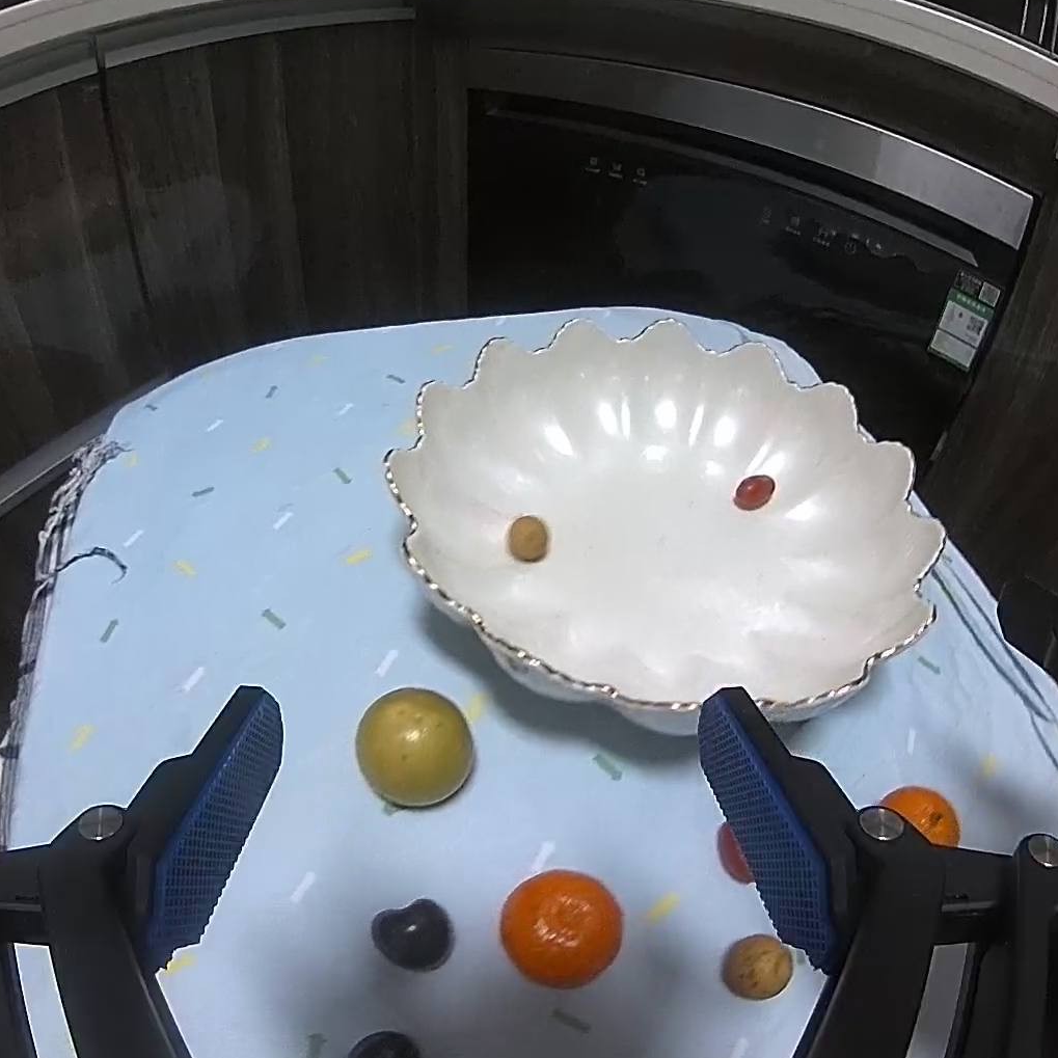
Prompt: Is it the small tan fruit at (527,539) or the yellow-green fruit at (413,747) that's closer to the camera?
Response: yellow-green fruit

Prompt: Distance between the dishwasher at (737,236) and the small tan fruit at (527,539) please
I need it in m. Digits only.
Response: 0.410

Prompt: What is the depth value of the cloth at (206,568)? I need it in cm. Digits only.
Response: 33.7

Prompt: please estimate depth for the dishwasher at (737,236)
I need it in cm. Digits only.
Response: 53.1

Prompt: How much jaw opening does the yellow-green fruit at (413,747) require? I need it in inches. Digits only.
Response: 1.8

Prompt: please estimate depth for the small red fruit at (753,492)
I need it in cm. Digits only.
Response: 36.2

